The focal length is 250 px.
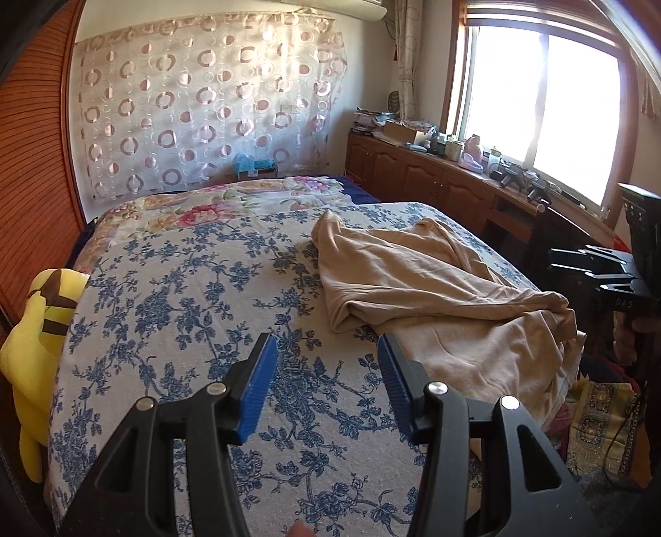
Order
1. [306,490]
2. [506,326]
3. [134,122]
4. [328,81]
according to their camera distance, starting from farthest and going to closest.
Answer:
[328,81]
[134,122]
[506,326]
[306,490]

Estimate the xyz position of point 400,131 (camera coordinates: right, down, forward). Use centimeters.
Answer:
(54.2, -107.1, 163.1)

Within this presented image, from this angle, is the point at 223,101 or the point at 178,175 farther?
the point at 178,175

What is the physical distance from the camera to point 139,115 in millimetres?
1191

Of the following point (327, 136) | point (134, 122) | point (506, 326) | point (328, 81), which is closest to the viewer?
point (506, 326)

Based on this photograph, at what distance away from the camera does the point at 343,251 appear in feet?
0.998

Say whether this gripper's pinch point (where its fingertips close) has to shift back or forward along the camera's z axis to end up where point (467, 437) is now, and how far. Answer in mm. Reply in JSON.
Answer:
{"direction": "back", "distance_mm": 81}

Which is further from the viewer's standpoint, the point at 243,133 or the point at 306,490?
the point at 243,133

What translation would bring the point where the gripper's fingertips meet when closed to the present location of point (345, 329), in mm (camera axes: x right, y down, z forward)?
(17, 18, 113)

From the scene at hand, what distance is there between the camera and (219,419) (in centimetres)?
6.4

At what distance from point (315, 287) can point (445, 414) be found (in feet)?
0.766

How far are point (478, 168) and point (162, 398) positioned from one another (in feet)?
5.733

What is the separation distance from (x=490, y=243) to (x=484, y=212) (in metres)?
0.226

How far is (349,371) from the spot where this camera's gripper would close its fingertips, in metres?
0.093

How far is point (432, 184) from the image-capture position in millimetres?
1474

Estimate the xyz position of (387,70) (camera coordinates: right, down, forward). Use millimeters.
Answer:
(568, -1977, 1814)

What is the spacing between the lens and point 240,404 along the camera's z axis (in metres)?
0.068

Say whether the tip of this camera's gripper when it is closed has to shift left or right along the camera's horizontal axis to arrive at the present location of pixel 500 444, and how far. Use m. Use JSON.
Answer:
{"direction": "right", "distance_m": 0.049}

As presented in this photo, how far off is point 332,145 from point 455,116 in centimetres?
113.4

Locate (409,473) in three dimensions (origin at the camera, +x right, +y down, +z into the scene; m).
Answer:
(0.058, 0.143, 0.134)

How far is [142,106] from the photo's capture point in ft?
3.805

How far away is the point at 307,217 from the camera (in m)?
0.427

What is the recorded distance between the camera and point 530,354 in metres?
0.191

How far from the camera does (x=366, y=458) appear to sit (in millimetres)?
145

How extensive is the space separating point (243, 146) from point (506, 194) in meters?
1.876

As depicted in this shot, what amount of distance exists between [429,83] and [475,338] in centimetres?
224.9

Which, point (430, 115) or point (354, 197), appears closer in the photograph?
point (354, 197)
